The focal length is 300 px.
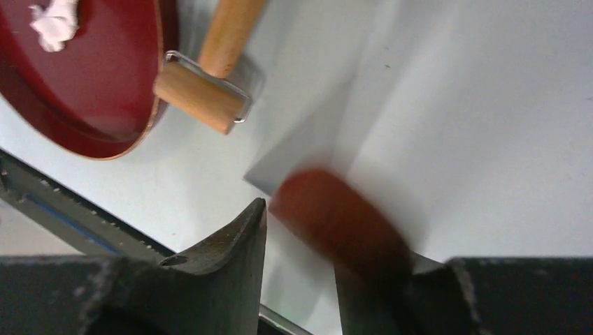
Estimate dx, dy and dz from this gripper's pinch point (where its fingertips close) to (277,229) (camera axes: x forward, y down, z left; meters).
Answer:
(0.140, 0.041, 0.020)

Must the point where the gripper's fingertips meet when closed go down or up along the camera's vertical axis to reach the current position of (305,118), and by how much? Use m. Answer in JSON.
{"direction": "up", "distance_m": 0.055}

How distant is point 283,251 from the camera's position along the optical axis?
298mm

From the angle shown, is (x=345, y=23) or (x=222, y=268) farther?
(x=345, y=23)

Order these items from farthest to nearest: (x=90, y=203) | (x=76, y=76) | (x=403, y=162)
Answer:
(x=90, y=203)
(x=76, y=76)
(x=403, y=162)

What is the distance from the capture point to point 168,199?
0.339 metres

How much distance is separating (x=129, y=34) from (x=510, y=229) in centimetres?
32.8

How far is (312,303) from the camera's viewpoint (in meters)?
0.314

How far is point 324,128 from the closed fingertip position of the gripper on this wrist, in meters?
0.088

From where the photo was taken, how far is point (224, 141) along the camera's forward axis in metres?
0.267

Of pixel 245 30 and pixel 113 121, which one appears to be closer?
pixel 245 30

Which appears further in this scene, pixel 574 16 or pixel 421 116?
pixel 421 116

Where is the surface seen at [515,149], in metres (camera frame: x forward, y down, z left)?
(0.176, -0.012, -0.128)

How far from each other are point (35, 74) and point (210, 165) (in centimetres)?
24.3

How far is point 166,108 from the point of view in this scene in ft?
0.909

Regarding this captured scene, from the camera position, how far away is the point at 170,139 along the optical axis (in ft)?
0.966

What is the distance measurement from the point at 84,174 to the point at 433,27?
43.4 cm

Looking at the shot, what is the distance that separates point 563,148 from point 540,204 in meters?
0.038

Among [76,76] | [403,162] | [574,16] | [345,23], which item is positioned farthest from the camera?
[76,76]

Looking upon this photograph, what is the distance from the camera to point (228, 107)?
0.221 meters

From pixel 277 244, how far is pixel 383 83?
0.603ft

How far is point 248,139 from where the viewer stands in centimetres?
25.5

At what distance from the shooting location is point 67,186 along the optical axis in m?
0.427

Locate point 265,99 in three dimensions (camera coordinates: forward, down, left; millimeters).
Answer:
(231, -53, 26)

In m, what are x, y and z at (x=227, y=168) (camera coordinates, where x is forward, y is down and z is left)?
(0.280, 0.000, 0.066)

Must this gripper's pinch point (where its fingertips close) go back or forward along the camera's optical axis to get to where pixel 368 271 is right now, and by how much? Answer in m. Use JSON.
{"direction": "back", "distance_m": 0.081}

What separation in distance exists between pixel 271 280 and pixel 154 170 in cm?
17.4
